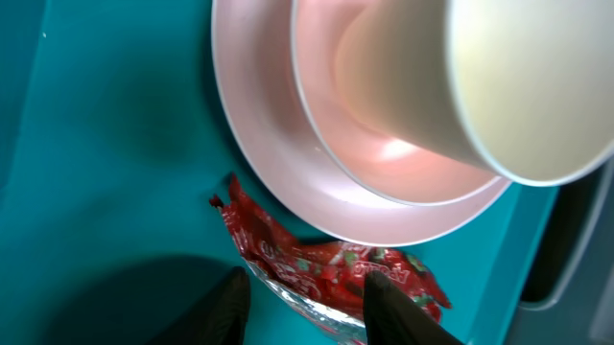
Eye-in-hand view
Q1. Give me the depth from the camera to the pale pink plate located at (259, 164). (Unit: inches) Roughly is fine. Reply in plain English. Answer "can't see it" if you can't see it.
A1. That's 5 inches.

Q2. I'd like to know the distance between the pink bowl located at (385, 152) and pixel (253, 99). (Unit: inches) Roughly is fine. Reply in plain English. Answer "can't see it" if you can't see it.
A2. Approximately 3 inches.

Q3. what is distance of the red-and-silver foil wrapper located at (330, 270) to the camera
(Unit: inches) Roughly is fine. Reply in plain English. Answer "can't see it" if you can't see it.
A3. Looks like 6 inches.

